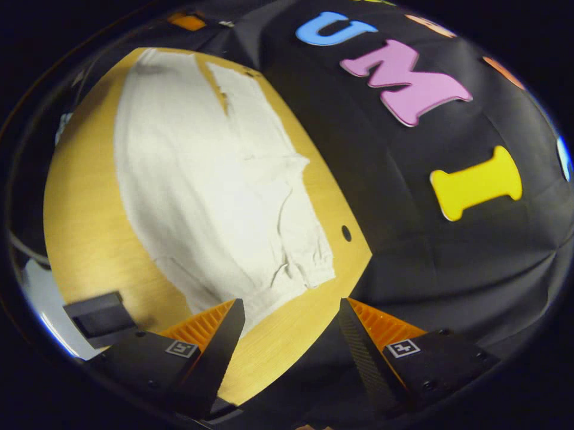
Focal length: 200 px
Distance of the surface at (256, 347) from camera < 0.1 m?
No.
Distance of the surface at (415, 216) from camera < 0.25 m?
No.
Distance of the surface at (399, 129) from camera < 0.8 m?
Yes.
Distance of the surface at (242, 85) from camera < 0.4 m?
No.
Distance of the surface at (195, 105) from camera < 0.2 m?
No.
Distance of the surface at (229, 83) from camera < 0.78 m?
Yes.
